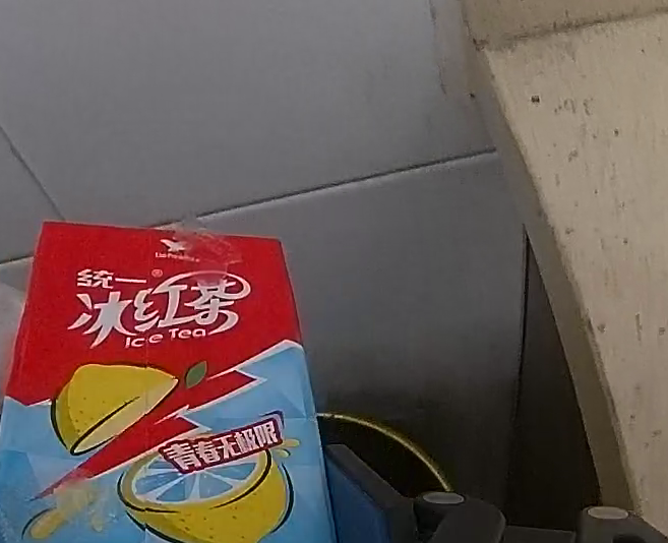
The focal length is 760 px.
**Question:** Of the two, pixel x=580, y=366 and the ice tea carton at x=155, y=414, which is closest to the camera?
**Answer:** ice tea carton at x=155, y=414

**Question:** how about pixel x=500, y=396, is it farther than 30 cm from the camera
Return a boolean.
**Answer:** True

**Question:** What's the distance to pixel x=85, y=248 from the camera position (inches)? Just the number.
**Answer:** 5.6

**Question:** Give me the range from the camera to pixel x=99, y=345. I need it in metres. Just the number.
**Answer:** 0.128

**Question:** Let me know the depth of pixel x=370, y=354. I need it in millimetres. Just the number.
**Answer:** 468

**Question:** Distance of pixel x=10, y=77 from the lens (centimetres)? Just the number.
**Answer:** 28.9

